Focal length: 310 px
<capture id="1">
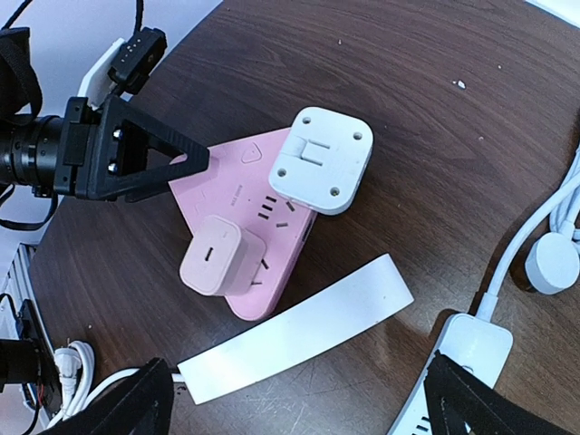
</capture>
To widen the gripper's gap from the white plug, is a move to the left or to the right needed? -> Left.
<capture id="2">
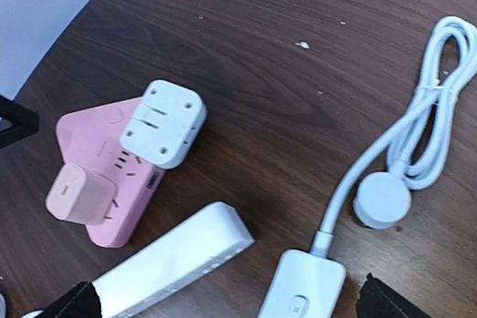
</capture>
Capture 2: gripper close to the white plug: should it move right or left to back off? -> Right.
